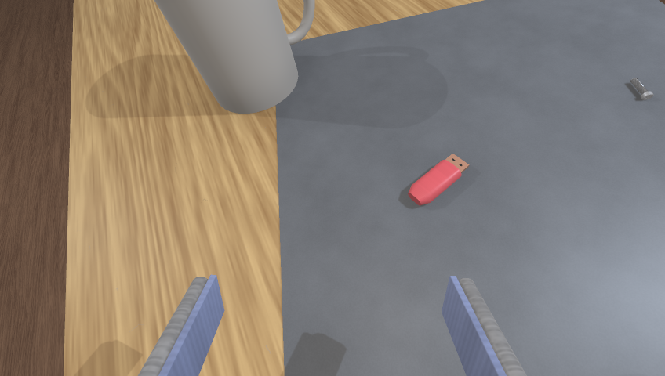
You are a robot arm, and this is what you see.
Prompt: The surface at (246,250) is how far from the camera? Tell me briefly.
Response: Roughly 20.5 centimeters from the viewpoint.

Prompt: Which is further into the scene, the surface at (594,30) or the plug at (437,180)? Answer in a sentence.
Response: The surface at (594,30) is the more distant one.

Prompt: Estimate, in the real 3D scene, the distance from the mug at (239,48) to the bolt at (641,89). Answer in a sentence.
Response: My estimate is 29.7 centimeters.

